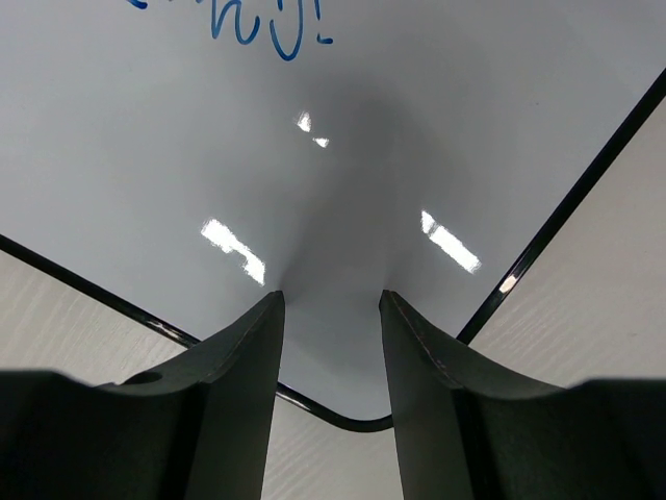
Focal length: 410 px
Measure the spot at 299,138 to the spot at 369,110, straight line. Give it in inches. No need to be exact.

Looks like 1 in.

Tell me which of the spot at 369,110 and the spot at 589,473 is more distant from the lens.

My answer is the spot at 369,110.

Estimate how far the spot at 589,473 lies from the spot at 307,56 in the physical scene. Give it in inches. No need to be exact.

6 in

